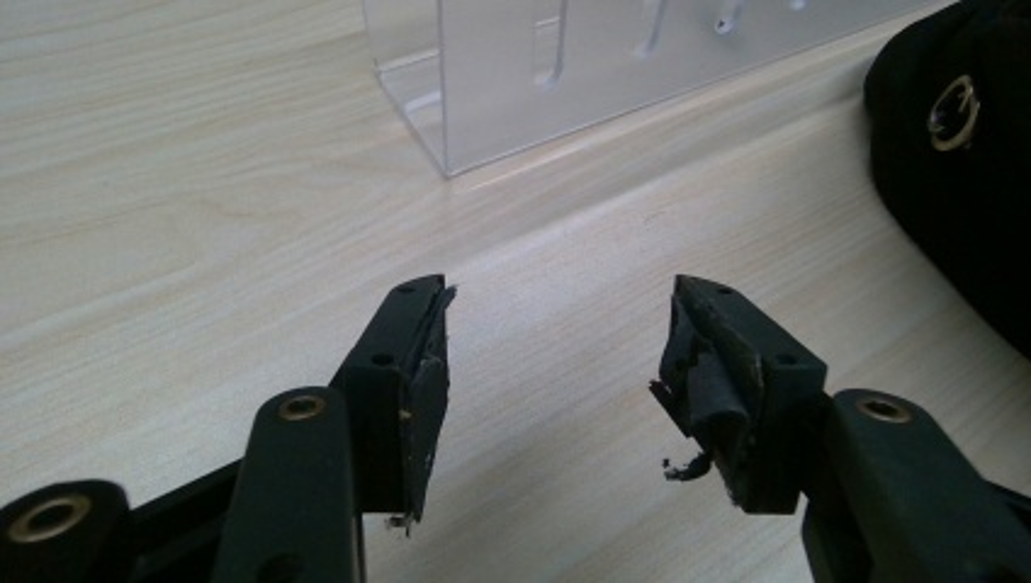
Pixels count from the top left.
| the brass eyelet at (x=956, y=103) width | 0.016 meters |
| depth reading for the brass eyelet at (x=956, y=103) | 0.186 meters |
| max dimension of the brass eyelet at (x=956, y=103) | 0.028 meters |
